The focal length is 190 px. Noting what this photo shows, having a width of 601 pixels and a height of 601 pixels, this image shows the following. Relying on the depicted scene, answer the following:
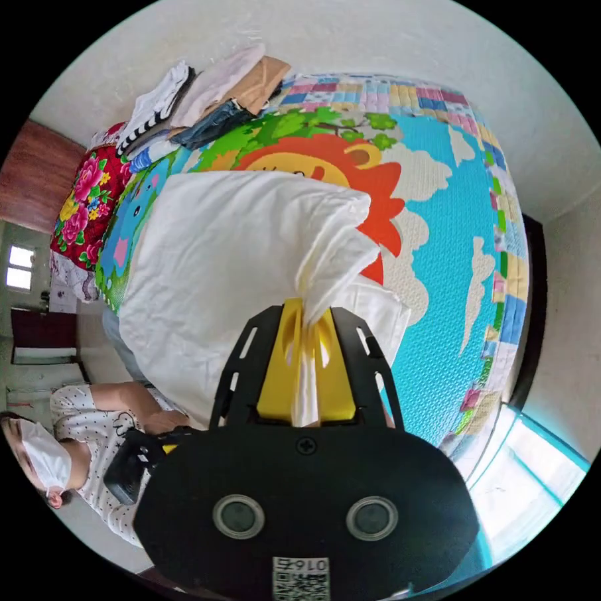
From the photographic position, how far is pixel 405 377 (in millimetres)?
297

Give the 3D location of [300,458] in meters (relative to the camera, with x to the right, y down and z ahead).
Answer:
(0.000, 0.044, 0.042)

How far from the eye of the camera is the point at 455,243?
29.2 centimetres

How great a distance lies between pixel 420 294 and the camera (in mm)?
306

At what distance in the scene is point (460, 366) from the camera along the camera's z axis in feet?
0.87

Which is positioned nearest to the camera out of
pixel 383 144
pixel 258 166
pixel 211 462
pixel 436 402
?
pixel 211 462

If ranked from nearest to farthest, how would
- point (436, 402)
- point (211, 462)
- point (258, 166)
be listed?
point (211, 462)
point (436, 402)
point (258, 166)

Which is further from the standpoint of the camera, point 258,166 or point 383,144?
point 258,166

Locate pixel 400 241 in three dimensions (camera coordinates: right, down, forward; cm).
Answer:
(19.6, -11.8, 32.7)

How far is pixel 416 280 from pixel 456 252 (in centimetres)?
11.5

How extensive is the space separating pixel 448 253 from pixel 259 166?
1.745 feet

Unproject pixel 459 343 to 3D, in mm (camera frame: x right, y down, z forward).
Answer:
(303, 82, 273)

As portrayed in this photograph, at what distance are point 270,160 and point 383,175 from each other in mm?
313

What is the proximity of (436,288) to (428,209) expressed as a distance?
0.570 feet

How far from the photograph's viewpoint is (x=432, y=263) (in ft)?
1.00

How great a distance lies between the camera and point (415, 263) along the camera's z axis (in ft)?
1.03

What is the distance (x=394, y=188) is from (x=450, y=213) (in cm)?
13.5

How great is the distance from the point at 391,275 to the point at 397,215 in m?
0.13

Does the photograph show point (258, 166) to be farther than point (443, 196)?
Yes

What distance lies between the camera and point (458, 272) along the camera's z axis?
286 mm

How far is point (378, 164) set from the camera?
0.36m

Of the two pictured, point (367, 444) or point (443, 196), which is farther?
point (443, 196)

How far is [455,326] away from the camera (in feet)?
0.92
